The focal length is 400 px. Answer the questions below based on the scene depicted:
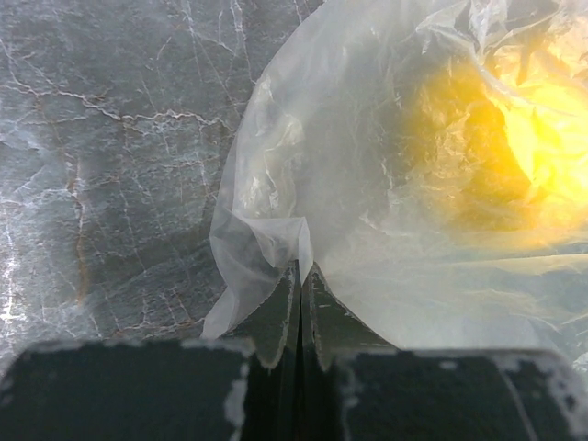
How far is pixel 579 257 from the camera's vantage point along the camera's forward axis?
197 mm

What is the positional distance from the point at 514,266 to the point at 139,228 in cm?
16.6

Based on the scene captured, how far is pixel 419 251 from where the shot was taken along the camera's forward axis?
6.66 inches

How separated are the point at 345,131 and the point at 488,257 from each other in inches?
3.59

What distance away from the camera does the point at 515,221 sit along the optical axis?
18.4 cm

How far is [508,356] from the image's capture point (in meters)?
0.032

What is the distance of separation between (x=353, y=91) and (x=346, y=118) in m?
0.011

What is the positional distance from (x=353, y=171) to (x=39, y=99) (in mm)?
105

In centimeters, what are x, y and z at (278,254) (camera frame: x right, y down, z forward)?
(-0.5, 1.3, 14.5)

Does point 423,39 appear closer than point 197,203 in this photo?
No

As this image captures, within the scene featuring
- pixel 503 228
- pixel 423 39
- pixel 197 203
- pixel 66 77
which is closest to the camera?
pixel 66 77

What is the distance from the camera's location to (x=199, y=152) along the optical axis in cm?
13.4

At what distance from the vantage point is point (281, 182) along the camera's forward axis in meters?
0.146

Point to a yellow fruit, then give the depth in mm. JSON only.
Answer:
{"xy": [547, 139], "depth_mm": 182}

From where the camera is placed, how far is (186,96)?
0.426 ft

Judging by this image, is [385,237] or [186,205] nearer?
[186,205]

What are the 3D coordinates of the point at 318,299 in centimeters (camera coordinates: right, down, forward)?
(0.6, 2.1, 10.5)

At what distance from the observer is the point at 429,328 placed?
17.3 cm
